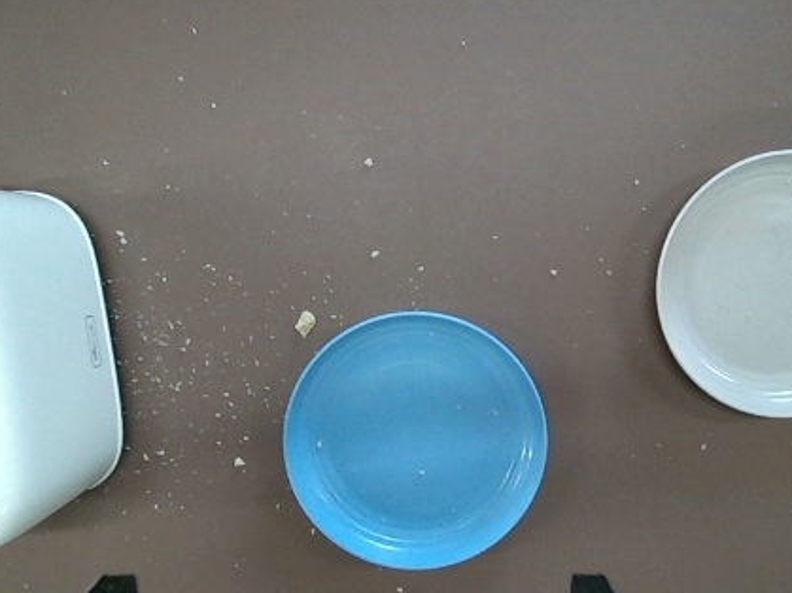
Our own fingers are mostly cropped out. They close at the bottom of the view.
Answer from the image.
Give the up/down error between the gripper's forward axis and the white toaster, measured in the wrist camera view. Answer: up: 0.8 inches
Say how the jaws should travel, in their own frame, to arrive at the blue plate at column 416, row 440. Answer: right: 0.8 inches, then down: 2.8 inches, then forward: 15.7 inches
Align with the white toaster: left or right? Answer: left
